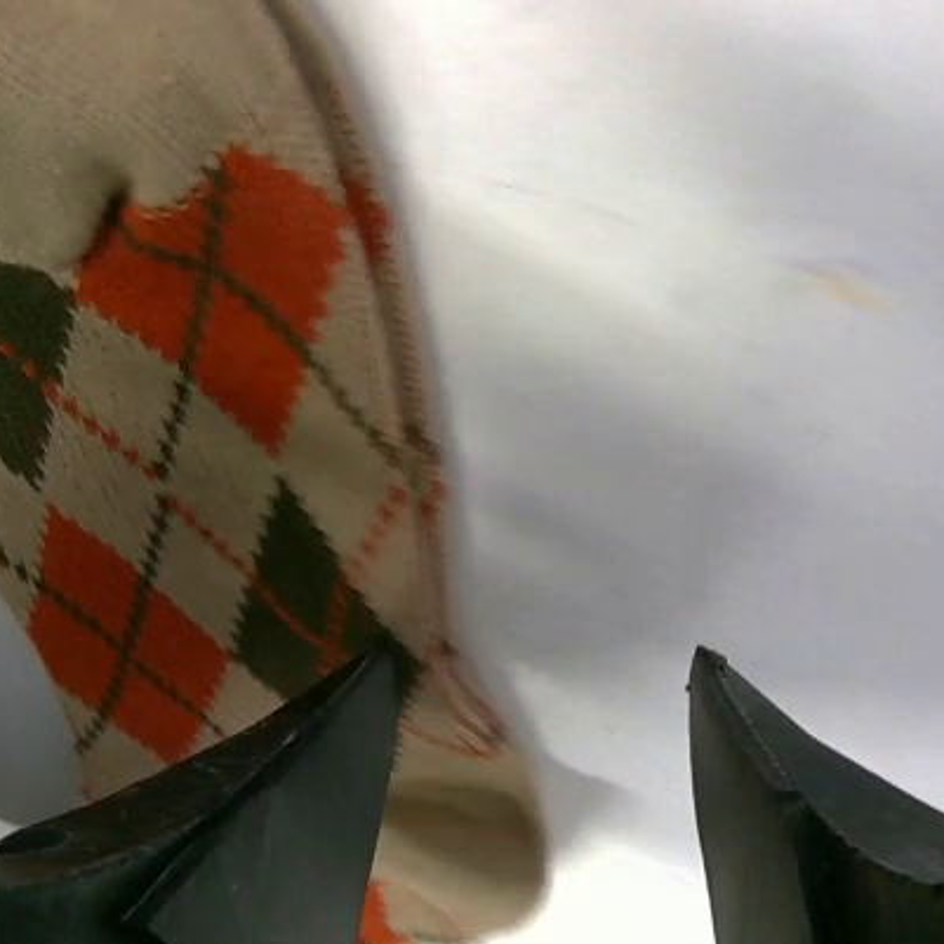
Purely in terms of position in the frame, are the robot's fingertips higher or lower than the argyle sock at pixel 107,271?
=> lower
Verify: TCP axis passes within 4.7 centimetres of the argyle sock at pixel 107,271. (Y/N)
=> N
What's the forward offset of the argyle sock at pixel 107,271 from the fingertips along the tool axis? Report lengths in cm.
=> 2.6 centimetres
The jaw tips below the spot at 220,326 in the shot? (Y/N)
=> Y
